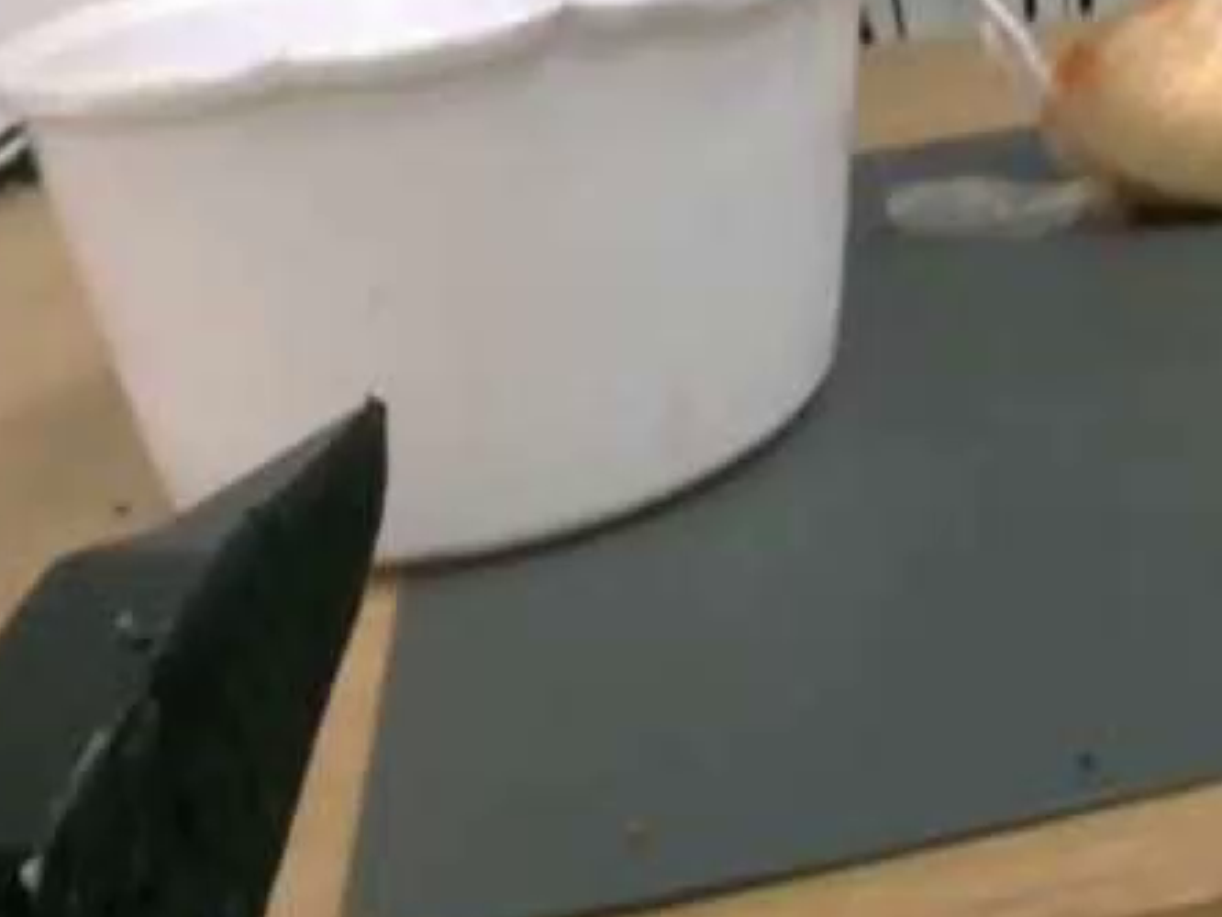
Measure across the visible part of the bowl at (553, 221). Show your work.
Real span: about 18.2 cm
Edge pixels: (94, 315), (852, 161)
Span in pixels = sqrt((852 - 94)^2 + (315 - 161)^2) = 773 px
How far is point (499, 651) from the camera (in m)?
0.28
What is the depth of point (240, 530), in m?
0.10
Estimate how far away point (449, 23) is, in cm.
45.6
